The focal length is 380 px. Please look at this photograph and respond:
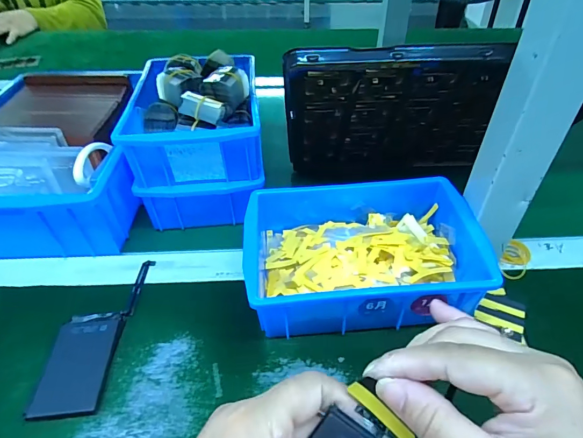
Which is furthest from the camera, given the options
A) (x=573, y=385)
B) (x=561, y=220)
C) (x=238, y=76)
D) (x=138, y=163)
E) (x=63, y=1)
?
(x=561, y=220)

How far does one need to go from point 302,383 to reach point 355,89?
0.24 meters

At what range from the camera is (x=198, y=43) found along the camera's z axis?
3.489 ft

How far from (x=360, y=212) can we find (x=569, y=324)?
21.1 centimetres

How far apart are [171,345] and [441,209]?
0.28 meters

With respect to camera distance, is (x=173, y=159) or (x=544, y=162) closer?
(x=544, y=162)

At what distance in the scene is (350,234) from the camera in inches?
14.86

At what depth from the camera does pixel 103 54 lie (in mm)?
887

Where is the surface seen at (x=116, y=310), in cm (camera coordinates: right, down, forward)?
(-15.6, 8.2, 35.1)

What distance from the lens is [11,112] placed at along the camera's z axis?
35.87 inches

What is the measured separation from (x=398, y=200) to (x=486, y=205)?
9.2cm

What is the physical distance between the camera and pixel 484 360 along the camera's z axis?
153mm

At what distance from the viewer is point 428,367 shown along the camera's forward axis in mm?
164

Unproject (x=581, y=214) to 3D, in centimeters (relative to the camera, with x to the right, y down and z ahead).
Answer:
(123.9, -1.7, 157.1)

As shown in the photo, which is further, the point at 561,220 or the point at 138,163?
the point at 561,220

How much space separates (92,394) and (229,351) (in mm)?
102

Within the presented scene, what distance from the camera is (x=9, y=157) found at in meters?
0.42

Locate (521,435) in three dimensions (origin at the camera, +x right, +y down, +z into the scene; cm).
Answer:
(8.7, 8.2, 14.1)

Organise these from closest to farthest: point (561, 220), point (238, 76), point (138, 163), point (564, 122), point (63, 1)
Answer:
point (564, 122), point (138, 163), point (238, 76), point (63, 1), point (561, 220)

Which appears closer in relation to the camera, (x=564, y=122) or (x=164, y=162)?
(x=564, y=122)

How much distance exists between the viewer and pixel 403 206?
0.39 m

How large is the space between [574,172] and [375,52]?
164.8 centimetres

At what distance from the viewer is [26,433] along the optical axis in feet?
0.92
